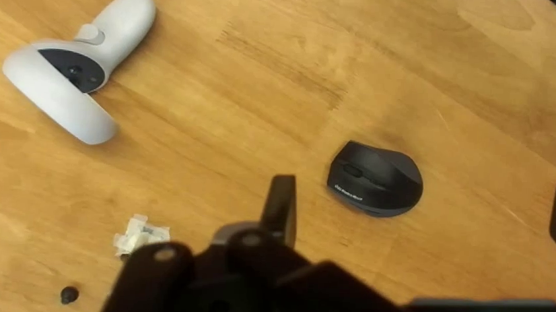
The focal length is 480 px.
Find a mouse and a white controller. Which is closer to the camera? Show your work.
Mouse: pixel (376, 179), depth ≈ 47.9 cm
White controller: pixel (82, 63), depth ≈ 40.1 cm
Comparison: 40.1 < 47.9
Closer: white controller
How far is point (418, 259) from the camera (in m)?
0.532
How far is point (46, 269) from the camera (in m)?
0.453
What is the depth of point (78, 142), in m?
0.448
